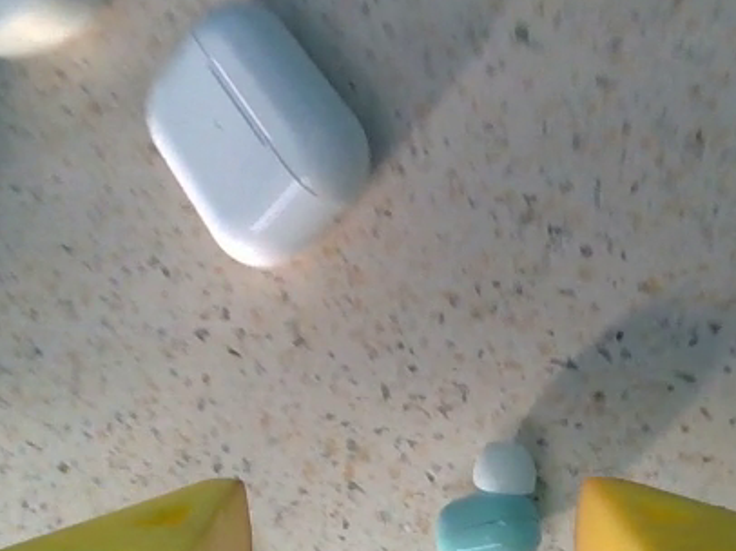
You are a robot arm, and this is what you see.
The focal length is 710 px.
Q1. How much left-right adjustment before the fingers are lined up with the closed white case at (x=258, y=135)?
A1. 3.3 cm left

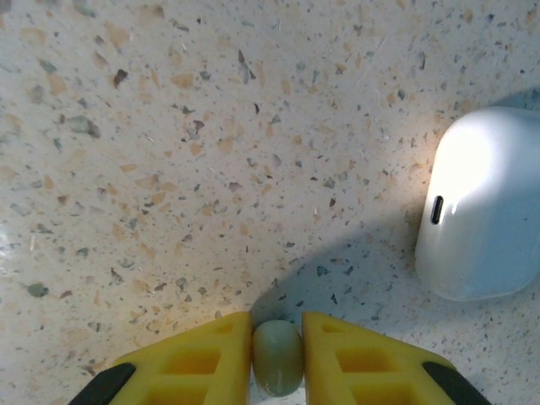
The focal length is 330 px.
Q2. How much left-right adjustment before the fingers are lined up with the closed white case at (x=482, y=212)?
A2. 5.6 cm right

